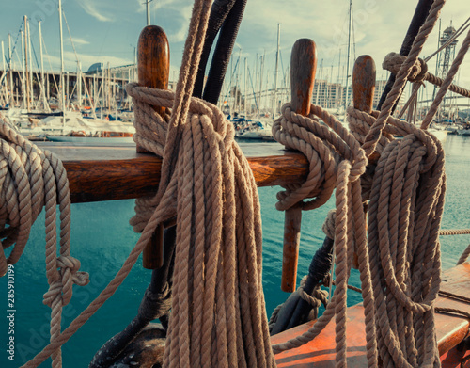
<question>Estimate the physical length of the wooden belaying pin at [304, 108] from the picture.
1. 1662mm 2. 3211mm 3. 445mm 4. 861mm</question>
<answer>3</answer>
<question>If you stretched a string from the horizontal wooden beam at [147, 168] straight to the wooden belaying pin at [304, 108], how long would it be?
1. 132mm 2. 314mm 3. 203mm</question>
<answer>2</answer>
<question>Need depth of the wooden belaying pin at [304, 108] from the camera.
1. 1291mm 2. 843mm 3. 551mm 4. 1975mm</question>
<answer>2</answer>
